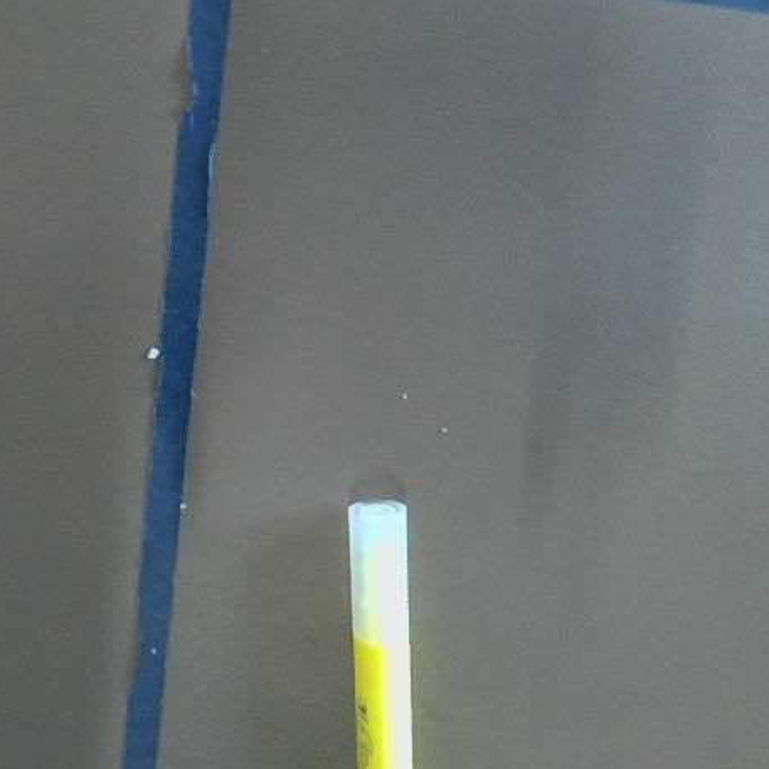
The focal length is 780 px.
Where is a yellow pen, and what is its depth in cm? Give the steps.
Position in the image: (376, 524)
Endpoints: (353, 652), (409, 650)
Span in pixels = sqrt((409 - 353)^2 + (652 - 650)^2) = 56 px
True span ≈ 1.6 cm
Distance = focal length * true span / span in pixels = 780 * 1.6 / 56 = 22.3 cm
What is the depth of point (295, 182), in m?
0.20
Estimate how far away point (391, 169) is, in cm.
20.1
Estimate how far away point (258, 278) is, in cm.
20.6
